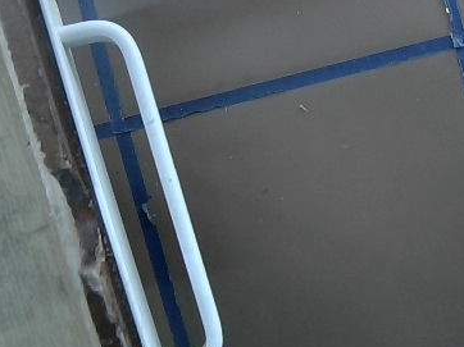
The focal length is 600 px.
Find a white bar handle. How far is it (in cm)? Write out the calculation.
Location: (82, 32)
Edges: (94, 188), (173, 165)
Apparent size = √((173 − 94)² + (188 − 165)²) = 82 px
Physical size ≈ 3.4 cm
Depth = focal length × physical size / apparent size = 600 × 3.4 / 82 = 24.9 cm
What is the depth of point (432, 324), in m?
0.404
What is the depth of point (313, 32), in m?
0.399
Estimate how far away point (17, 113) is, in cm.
28.4
